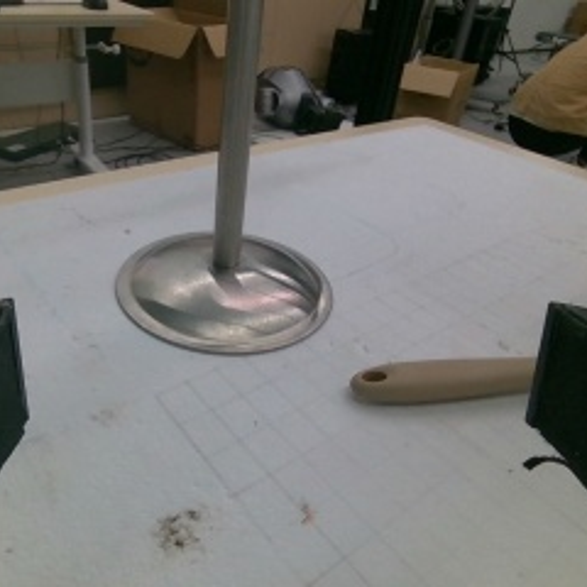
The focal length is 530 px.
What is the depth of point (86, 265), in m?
0.386
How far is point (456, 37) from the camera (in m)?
3.242
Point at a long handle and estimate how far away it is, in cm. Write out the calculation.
Pixel: (426, 382)
Opposite edges: (442, 360), (443, 399)
Size in the image = √((443 - 442)² + (399 - 360)²) = 39 px
Physical size ≈ 2.1 cm
Distance = focal length · physical size / size in the image = 530 · 2.1 / 39 = 28.5 cm
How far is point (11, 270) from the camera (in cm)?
37.4
